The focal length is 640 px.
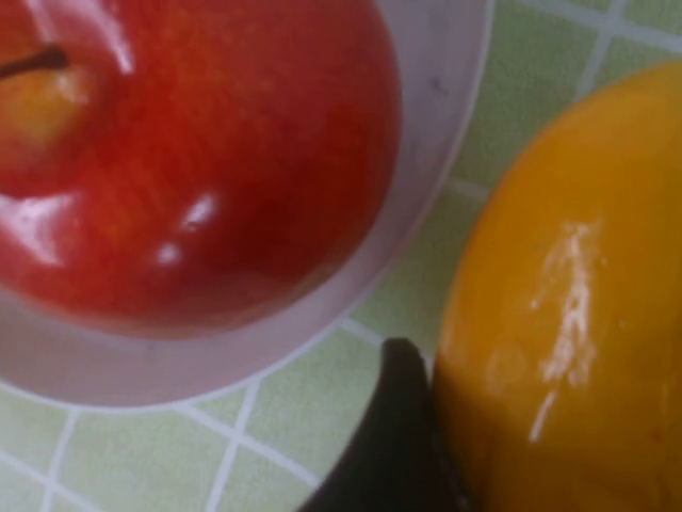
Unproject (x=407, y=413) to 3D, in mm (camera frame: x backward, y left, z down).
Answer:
(-88, -9, 19)

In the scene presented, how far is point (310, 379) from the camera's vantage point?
18.5 cm

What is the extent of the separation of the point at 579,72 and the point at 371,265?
0.236ft

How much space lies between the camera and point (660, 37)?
15.7 centimetres

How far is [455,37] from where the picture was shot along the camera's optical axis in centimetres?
16.8

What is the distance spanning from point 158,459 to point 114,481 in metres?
0.019

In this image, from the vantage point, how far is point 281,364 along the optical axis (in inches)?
7.34

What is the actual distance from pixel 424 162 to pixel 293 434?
3.38 inches

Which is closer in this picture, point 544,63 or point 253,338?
point 544,63

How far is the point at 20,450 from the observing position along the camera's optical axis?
223mm

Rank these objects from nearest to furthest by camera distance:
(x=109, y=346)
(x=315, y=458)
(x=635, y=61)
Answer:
(x=635, y=61) → (x=315, y=458) → (x=109, y=346)

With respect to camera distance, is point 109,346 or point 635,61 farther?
point 109,346

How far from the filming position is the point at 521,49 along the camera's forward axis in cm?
16.7

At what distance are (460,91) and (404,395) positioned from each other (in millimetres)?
101

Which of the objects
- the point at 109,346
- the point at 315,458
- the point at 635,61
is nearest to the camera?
the point at 635,61

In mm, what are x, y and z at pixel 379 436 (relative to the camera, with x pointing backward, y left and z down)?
(-82, -5, 21)

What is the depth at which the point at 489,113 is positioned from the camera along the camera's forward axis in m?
0.170

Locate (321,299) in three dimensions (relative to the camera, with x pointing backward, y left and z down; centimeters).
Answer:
(-18.4, 0.5, 0.8)

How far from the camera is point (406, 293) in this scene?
0.177 meters

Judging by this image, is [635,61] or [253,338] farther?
[253,338]

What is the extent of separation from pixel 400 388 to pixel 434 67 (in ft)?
0.350

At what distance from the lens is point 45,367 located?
0.208 m

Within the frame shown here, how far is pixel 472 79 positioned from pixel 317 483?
0.392ft
